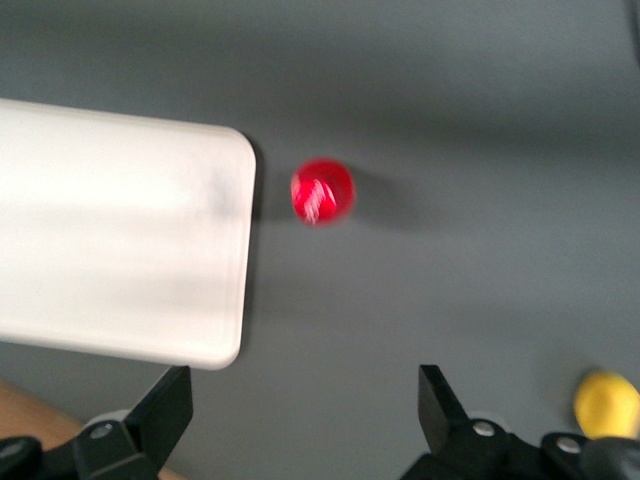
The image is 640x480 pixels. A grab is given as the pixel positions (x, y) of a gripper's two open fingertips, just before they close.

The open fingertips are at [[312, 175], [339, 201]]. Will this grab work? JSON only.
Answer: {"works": false, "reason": "too_narrow"}

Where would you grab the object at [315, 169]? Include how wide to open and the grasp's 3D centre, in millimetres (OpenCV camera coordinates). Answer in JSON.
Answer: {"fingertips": [[284, 174], [360, 208]], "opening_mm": 72, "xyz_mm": [-1, -42, 333]}

